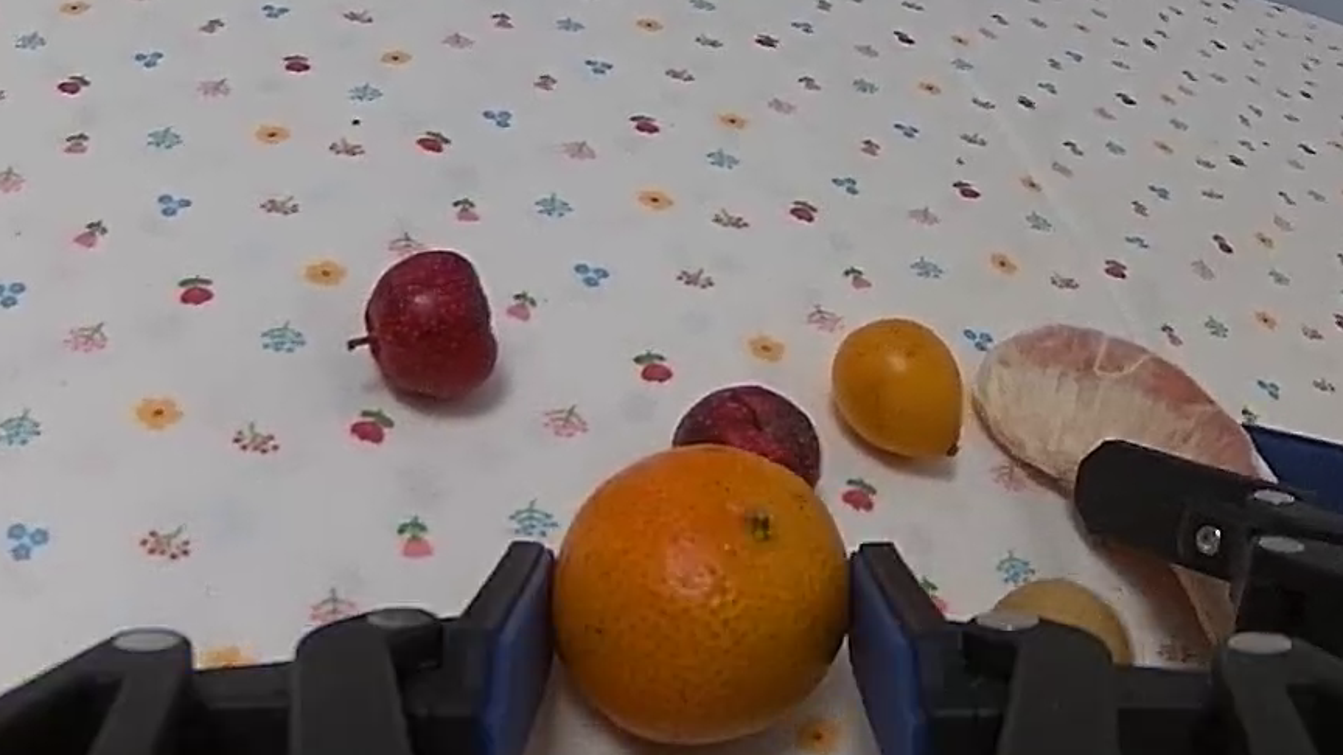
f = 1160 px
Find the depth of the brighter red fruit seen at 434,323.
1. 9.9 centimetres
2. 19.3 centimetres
2. 19.3 centimetres
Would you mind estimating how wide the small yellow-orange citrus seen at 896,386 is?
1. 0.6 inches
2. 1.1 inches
2. 1.1 inches
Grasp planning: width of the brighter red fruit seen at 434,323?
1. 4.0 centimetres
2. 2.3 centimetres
2. 2.3 centimetres
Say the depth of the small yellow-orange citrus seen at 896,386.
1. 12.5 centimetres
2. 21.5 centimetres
2. 21.5 centimetres
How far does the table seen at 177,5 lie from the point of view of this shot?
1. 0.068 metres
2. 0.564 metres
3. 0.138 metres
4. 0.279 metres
4. 0.279 metres
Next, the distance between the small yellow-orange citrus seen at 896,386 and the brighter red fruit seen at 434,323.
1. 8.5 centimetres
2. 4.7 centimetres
1. 8.5 centimetres
